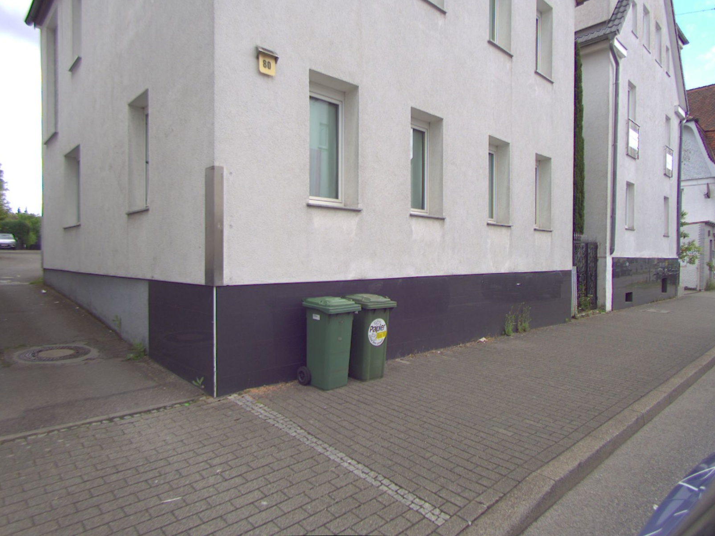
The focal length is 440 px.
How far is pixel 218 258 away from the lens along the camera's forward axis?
4.21 metres

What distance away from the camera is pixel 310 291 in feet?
16.5

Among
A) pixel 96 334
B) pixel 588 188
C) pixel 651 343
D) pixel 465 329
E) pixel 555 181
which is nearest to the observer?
pixel 96 334

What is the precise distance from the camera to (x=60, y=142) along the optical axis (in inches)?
365

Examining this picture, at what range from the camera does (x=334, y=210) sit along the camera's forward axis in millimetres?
5310

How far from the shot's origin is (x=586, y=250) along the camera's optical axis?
38.7 ft

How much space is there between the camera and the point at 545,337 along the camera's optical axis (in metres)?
7.96

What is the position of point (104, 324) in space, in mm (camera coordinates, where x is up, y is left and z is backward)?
(-879, 4069, -6958)

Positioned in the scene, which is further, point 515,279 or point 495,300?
point 515,279

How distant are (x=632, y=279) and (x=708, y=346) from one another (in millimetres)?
6750

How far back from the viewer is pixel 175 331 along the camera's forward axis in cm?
496

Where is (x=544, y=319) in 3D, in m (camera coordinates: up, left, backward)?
(-1.02, -3.82, -9.31)

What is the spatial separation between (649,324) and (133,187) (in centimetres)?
1074

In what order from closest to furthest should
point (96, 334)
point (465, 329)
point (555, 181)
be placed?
point (96, 334)
point (465, 329)
point (555, 181)

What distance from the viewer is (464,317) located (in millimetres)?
7236

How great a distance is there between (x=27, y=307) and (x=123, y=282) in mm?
3138

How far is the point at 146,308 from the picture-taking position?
223 inches

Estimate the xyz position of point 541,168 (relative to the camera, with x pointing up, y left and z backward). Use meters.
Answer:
(2.07, -3.96, -9.76)

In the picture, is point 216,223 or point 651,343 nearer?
point 216,223

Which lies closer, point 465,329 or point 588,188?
point 465,329

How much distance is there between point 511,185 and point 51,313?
8.52 meters

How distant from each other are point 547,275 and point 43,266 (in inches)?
470

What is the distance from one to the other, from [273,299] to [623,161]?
12357 mm
